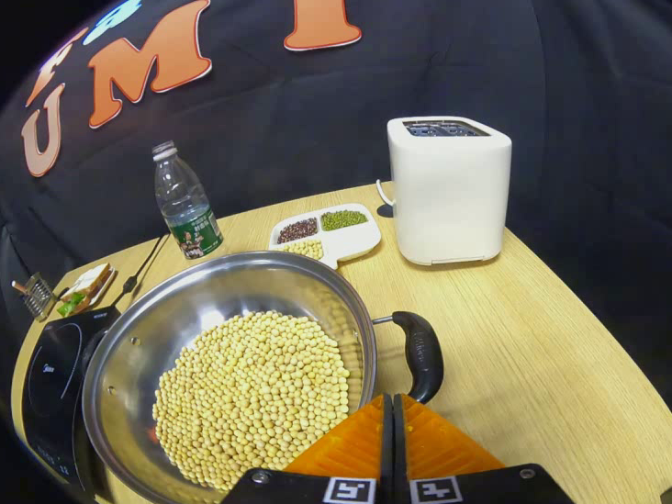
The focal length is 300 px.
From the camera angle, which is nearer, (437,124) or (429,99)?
(437,124)

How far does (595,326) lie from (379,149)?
556mm

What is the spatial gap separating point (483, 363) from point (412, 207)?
17.5 centimetres

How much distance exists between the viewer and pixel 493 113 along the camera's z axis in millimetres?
519

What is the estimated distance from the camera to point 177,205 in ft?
0.999

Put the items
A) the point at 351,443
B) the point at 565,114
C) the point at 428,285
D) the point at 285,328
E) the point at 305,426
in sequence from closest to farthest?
the point at 351,443 < the point at 305,426 < the point at 285,328 < the point at 428,285 < the point at 565,114

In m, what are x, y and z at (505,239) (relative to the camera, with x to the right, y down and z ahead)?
(0.216, -0.022, 0.333)

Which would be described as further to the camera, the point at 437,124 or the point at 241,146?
the point at 241,146

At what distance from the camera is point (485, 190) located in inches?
9.63

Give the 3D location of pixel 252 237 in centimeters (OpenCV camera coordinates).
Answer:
(-14.2, -2.9, 48.0)

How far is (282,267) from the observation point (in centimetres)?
26.2

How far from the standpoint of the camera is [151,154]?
0.546m

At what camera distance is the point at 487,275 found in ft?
0.931

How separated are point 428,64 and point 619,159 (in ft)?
1.493

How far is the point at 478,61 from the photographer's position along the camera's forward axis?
0.451m

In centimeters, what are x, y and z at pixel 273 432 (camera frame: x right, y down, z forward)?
(-5.1, 14.2, 16.8)

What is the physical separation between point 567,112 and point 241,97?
2.263 feet

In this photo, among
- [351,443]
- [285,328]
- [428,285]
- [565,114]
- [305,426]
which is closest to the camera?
[351,443]

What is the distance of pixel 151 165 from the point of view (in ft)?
1.846

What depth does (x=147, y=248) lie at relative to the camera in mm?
569

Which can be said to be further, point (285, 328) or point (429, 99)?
point (429, 99)

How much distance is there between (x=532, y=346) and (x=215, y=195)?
2.197 feet

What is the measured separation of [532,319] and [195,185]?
1.308 ft
